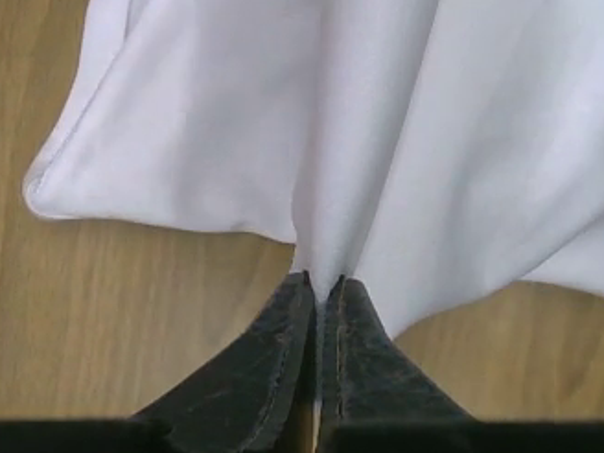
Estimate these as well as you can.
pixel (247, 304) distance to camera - 26.6 cm
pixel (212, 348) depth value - 26.8 cm
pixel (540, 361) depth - 26.8 cm
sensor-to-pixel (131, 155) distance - 25.2 cm
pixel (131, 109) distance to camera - 24.7 cm
